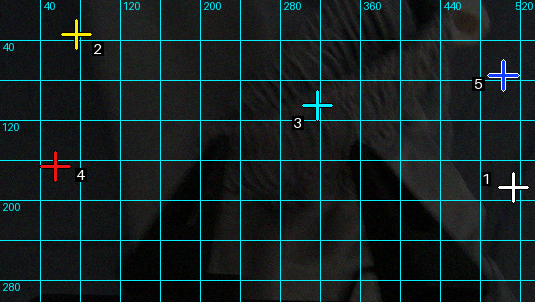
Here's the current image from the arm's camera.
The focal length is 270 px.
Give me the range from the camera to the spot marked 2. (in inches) 4.4 in
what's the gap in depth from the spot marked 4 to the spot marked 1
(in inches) 8.8 in
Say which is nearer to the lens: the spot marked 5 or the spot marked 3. The spot marked 3
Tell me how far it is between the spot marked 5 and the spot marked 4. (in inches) 16.0 in
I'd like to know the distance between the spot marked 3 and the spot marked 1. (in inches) 14.6 in
